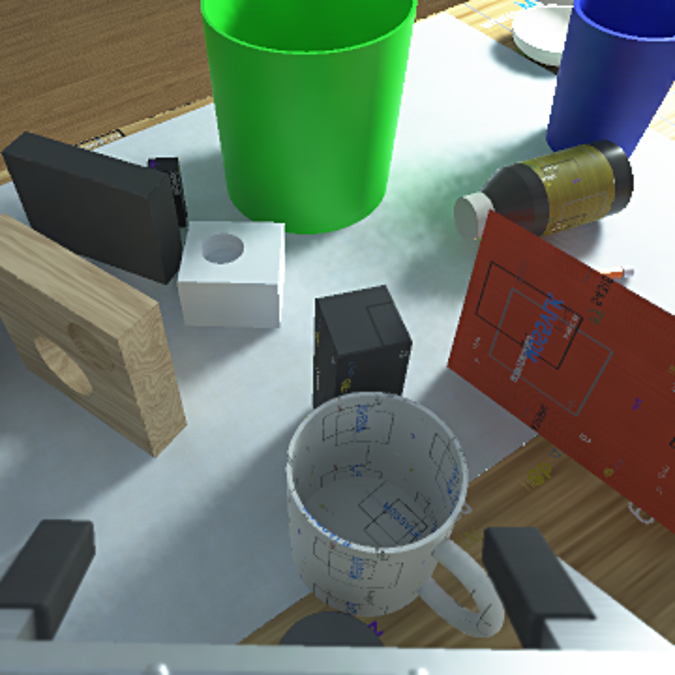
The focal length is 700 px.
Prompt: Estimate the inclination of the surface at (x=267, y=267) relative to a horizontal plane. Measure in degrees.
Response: 0

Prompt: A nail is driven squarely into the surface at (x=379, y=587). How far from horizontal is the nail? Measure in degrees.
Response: 1

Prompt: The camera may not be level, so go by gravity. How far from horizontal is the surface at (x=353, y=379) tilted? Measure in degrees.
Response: 90

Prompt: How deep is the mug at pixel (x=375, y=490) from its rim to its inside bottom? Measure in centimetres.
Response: 7.5

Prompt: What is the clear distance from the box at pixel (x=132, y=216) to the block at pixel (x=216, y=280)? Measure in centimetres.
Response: 0.9

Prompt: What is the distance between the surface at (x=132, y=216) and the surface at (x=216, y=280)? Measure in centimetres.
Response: 6.9

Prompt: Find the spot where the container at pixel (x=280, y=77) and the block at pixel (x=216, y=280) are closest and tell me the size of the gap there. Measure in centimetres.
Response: 3.3

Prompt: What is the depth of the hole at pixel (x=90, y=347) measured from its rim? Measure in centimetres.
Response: 0.4

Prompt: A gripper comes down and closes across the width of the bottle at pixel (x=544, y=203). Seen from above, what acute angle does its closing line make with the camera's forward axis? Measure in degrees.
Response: 24

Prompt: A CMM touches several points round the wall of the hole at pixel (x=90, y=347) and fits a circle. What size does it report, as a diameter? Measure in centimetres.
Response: 3.1

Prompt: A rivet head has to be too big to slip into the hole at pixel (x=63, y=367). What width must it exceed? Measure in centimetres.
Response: 4.3

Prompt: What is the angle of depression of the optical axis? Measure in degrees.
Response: 51

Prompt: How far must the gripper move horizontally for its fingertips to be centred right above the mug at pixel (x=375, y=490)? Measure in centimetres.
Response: 9.3

